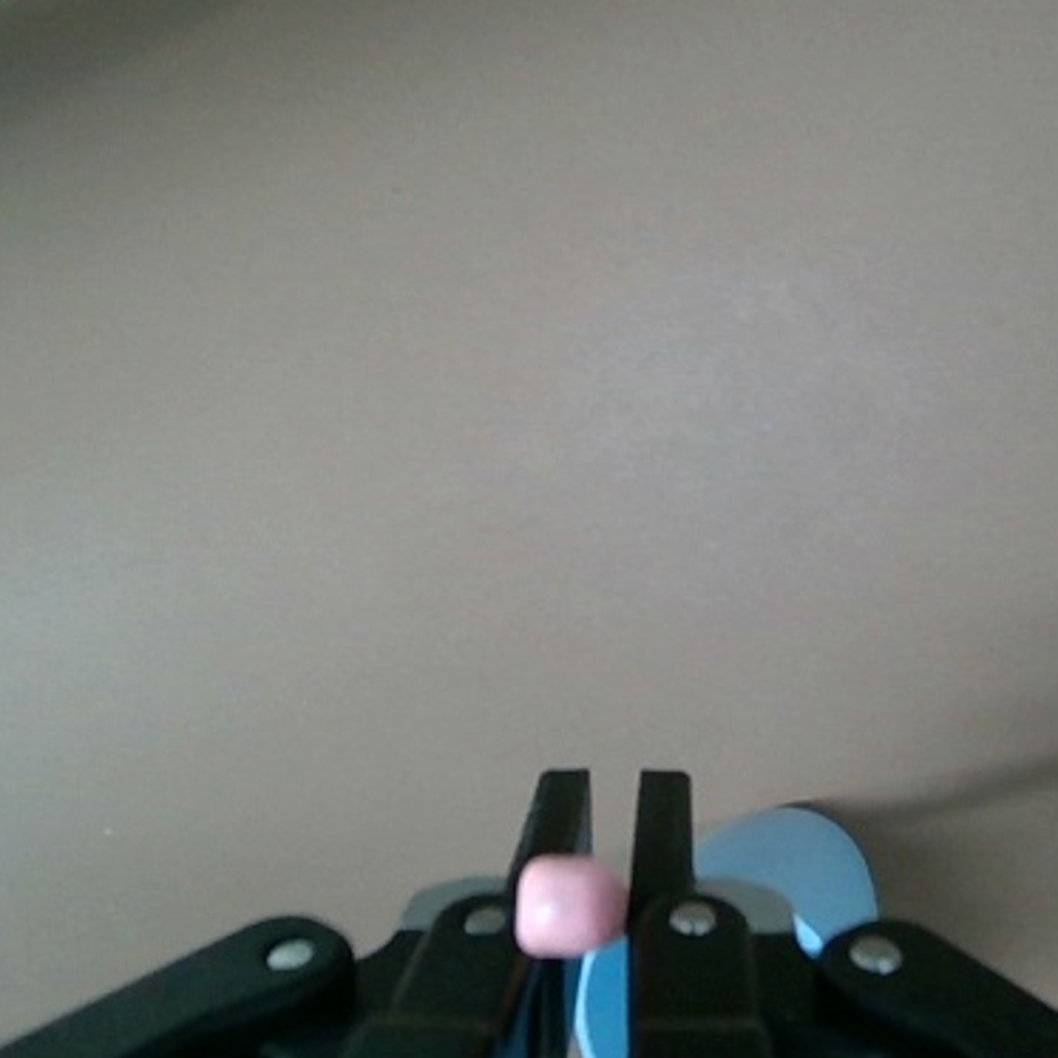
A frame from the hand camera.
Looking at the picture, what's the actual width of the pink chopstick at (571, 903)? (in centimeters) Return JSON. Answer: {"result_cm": 1.2}
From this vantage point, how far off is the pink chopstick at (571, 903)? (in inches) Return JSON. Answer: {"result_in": 4.6}
